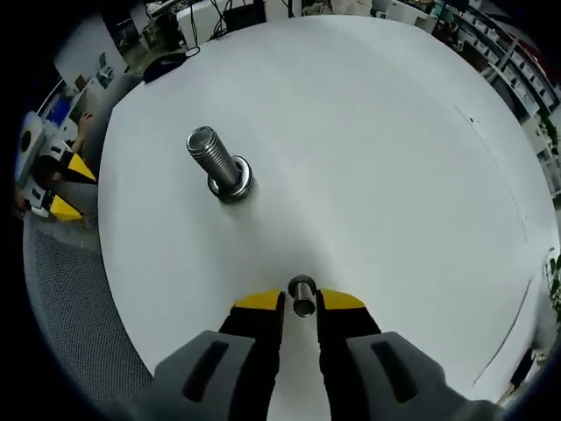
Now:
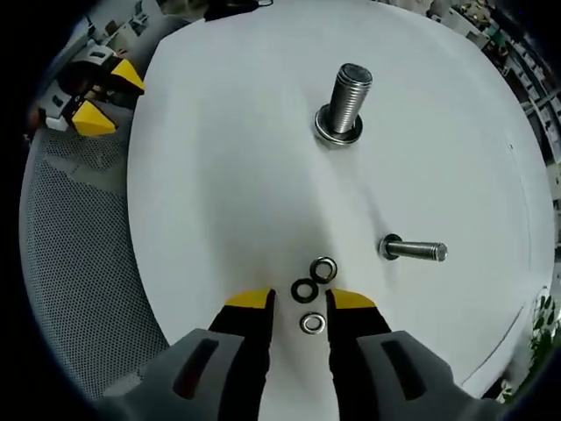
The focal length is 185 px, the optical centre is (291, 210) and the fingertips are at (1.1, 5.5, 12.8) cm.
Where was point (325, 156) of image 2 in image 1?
[227, 212]
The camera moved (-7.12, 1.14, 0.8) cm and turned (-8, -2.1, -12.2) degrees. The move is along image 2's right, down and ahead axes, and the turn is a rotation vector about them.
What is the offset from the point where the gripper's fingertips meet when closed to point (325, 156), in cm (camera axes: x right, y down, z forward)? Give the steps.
In image 1: (227, 212)
Lens distortion: small
Without the rotation = (227, 212) rotated by (8, 2.1, 12.2) degrees = (237, 173)
Shift in x = 237 - 325 = -88 px
Pixels from centre = 237 - 291 = -54 px
Depth = (focal length · move right - pixels from centre · move ahead) / shift = (185 · (-7.12) - (-54) · 0.8) / (-88) = (-1317.2 - (-43.2)) / (-88) = -1274 / (-88) = 14.5 cm
Right of the camera ≈ 2.8 cm
Down from the camera ≈ -4.4 cm
From the fingertips = (right, down, depth) - fingertips = (2.8, -4.4, 14.5) - (1.1, 5.5, 12.8) = (1.7, -9.9, 1.7) cm
If I closed now, would that point be between the fingertips? no
